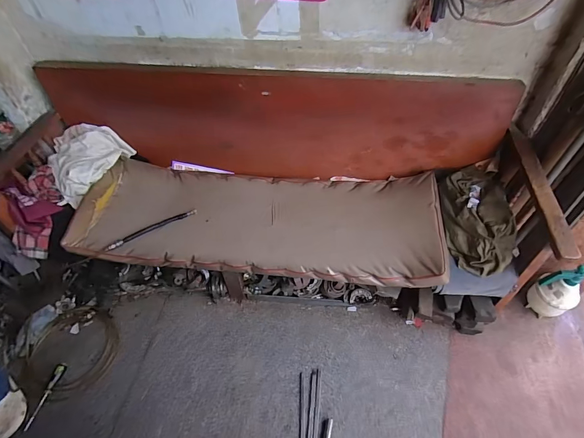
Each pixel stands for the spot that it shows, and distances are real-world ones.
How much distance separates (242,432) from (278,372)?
8.71 inches

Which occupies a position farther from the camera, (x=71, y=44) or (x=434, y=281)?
(x=71, y=44)

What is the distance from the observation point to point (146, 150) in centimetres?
152.7

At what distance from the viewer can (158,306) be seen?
56.92 inches

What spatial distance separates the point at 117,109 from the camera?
56.75 inches

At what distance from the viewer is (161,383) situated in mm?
1264

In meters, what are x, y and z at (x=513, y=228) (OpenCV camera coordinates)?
(0.732, 0.031, 1.058)

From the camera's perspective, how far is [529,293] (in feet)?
4.363

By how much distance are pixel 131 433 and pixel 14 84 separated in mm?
1366

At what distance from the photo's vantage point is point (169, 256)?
1211mm

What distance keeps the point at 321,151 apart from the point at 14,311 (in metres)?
1.339

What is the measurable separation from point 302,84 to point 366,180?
461mm

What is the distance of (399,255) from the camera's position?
3.736 ft

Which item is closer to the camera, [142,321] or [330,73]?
[330,73]

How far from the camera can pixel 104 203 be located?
1.306 m

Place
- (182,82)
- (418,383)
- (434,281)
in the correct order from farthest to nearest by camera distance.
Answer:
(182,82) → (418,383) → (434,281)

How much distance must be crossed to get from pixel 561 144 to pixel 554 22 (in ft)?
1.242

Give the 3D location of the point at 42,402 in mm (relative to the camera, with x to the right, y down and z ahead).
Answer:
(-890, 658, 1244)

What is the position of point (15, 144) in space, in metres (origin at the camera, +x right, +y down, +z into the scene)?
(-1.067, -0.290, 1.353)

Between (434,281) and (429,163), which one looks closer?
(434,281)

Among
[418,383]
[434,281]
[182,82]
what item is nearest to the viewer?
[434,281]

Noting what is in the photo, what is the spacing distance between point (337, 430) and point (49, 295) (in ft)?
4.022

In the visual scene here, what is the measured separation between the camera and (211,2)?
1.151 m
